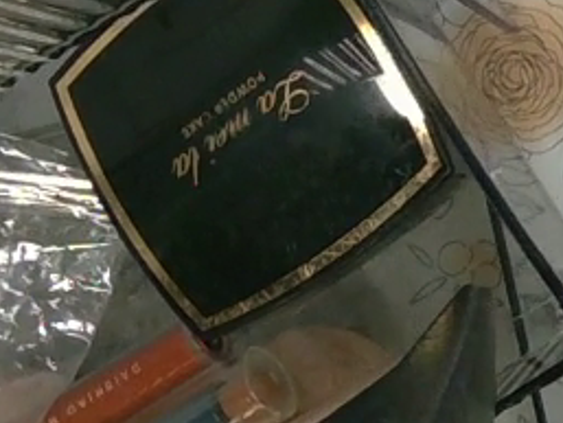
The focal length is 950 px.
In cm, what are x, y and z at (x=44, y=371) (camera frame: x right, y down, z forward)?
(-4.6, 3.3, 21.5)

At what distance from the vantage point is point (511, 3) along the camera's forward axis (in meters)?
0.24

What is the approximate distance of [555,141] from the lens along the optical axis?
23.6 centimetres

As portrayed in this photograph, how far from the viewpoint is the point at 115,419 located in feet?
0.67

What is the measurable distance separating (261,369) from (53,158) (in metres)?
0.06

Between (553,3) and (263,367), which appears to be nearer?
(263,367)

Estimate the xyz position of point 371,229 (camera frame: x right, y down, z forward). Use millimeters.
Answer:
(17, 3, 176)

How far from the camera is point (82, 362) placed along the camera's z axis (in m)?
0.21

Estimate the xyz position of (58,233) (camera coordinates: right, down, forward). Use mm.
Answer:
(-44, 4, 215)

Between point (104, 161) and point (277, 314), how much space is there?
0.04 m

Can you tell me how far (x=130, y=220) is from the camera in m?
0.20

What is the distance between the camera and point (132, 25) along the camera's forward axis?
194 mm

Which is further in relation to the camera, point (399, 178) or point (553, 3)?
point (553, 3)

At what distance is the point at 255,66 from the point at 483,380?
89 millimetres

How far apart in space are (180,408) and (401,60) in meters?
0.08

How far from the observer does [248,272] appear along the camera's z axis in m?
0.19

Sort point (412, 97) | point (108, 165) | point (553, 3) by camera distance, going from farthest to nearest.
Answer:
point (553, 3), point (108, 165), point (412, 97)

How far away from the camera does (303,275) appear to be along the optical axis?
0.18 metres

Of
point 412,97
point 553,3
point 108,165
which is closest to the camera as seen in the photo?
point 412,97

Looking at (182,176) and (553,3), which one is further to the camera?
(553,3)

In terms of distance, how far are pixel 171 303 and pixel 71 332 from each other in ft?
0.10

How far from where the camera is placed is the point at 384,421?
0.09 metres

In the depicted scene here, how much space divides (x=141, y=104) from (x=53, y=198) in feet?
0.11
